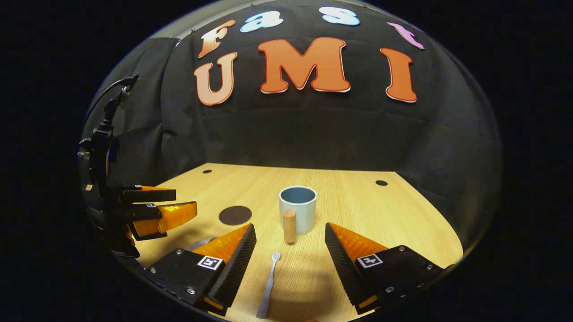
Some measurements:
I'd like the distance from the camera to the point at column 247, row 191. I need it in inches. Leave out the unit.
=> 19
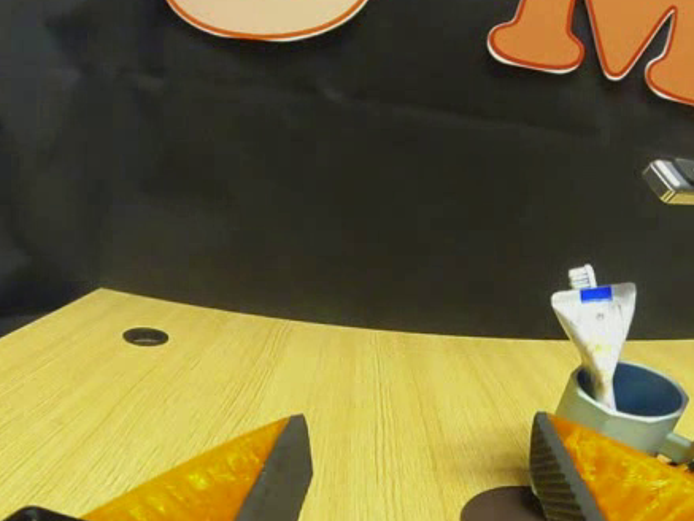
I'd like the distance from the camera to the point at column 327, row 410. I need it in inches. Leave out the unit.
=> 19
